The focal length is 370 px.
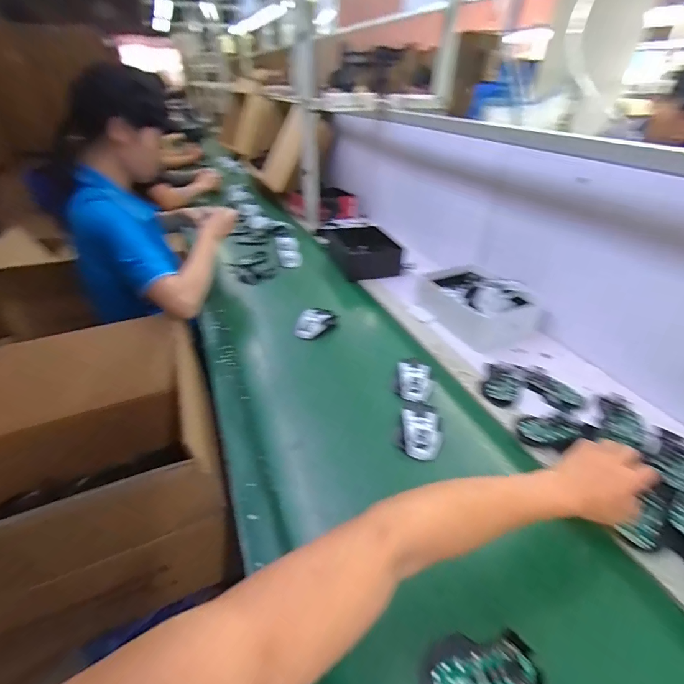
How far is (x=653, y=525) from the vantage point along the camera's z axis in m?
0.479

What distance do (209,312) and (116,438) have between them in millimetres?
338

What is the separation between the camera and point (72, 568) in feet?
1.654

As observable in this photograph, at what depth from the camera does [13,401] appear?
106.7 centimetres

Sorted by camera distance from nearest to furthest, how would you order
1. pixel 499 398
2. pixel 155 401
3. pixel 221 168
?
pixel 499 398 → pixel 155 401 → pixel 221 168

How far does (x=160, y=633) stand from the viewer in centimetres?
21.4

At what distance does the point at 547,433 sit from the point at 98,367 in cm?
125.4

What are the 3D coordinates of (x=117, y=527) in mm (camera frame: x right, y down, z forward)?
(-308, 254, 505)

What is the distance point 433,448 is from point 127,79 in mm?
1093

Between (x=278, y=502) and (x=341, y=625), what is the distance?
296 millimetres

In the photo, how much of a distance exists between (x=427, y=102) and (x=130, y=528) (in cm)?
153.5

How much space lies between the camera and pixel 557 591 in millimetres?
480

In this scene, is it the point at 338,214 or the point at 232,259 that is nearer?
the point at 232,259

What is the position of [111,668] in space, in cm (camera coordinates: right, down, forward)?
(-12.2, 17.3, 19.5)

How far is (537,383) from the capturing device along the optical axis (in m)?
0.706

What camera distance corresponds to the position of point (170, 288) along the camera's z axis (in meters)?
0.778

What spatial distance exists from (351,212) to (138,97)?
84.1 cm

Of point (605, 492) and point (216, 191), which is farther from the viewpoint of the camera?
point (216, 191)

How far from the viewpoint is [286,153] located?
1.581 m

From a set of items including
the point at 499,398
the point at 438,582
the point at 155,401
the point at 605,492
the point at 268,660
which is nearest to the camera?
the point at 268,660

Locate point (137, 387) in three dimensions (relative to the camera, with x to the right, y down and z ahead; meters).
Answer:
(-0.752, 0.168, 1.355)

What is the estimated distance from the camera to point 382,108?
4.294 ft

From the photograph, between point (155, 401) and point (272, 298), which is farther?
point (272, 298)
